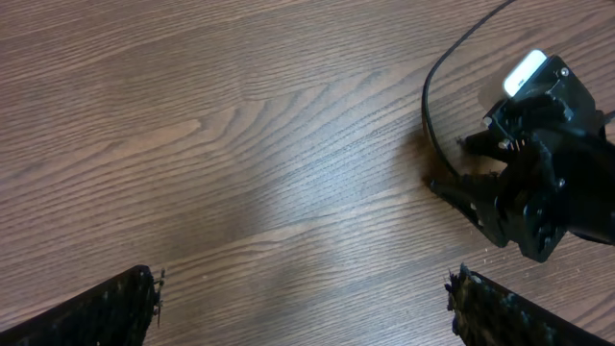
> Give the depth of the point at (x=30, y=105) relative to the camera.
approx. 11.5 inches
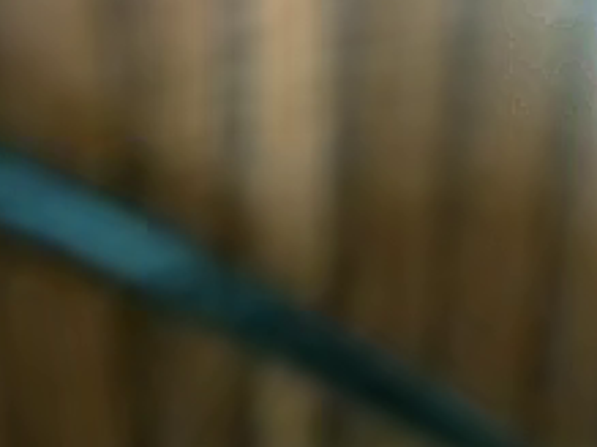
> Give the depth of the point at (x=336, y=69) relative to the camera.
approx. 3.1 inches
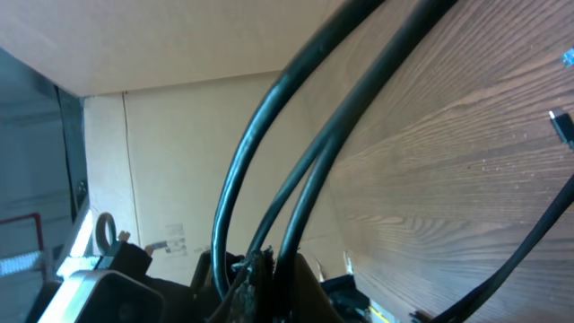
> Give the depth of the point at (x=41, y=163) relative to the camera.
approx. 113.5 inches
